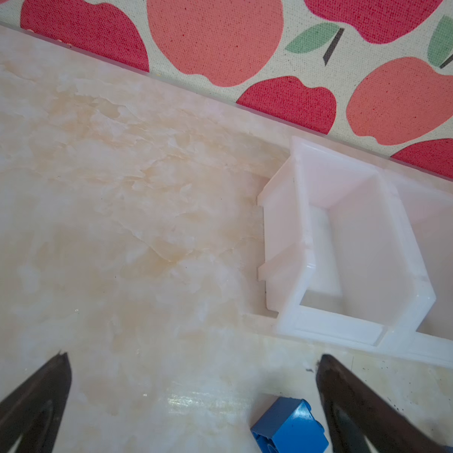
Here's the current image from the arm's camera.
[INFO] Image-frame vertical shift to point the fingers at the blue lego @ (287, 430): down
[INFO] the blue lego @ (287, 430) side relative to gripper (left/right): right
[INFO] estimated depth of the blue lego @ (287, 430) (inches): 7.3
